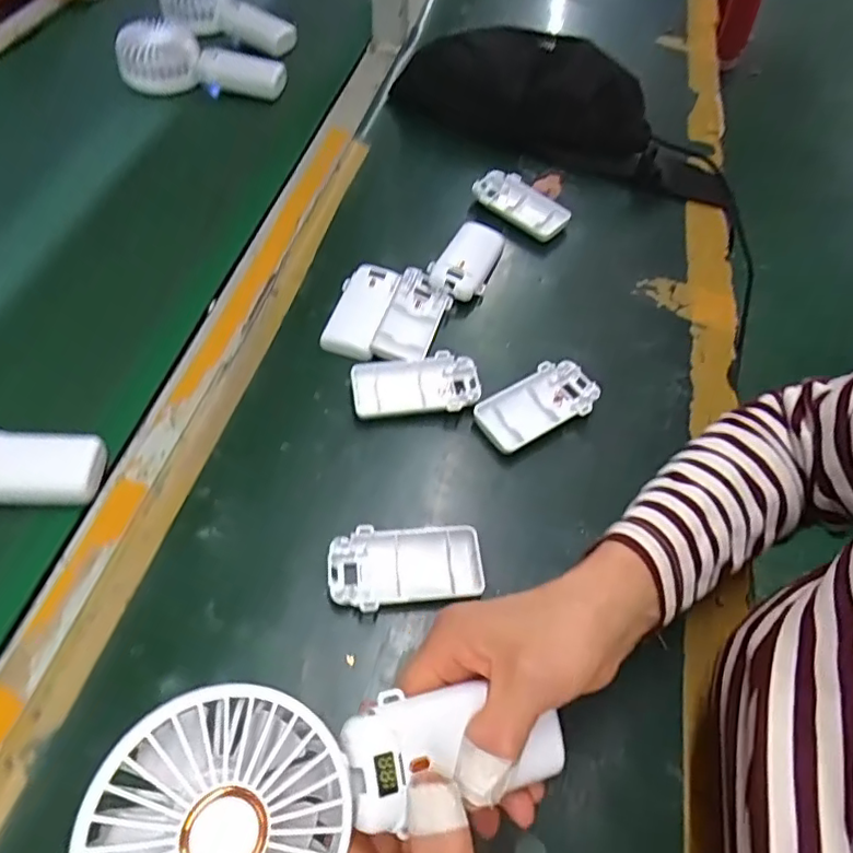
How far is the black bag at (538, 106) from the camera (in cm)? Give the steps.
Opposite edges: (395, 81), (728, 191)
Actual span ≈ 37.2 cm
Span in the image = √((728 − 395)² + (191 − 81)²) = 351 px
Focal length ≈ 610 px
Distance from the camera = focal length × actual span ÷ span in the image = 610 × 37.2 ÷ 351 = 64.6 cm
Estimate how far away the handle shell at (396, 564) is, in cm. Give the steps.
Opposite edges: (327, 571), (484, 572)
Actual span ≈ 9.8 cm
Span in the image = √((484 − 327)² + (572 − 571)²) = 157 px
Distance from the camera = focal length × actual span ÷ span in the image = 610 × 9.8 ÷ 157 = 38.1 cm
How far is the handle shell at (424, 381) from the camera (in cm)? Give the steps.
Opposite edges: (352, 395), (478, 377)
Actual span ≈ 9.7 cm
Span in the image = √((478 − 352)² + (395 − 377)²) = 127 px
Distance from the camera = focal length × actual span ÷ span in the image = 610 × 9.7 ÷ 127 = 46.6 cm
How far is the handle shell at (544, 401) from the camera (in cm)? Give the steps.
Opposite edges: (487, 438), (586, 374)
Actual span ≈ 8.9 cm
Span in the image = √((586 − 487)² + (438 − 374)²) = 118 px
Distance from the camera = focal length × actual span ÷ span in the image = 610 × 8.9 ÷ 118 = 46.0 cm
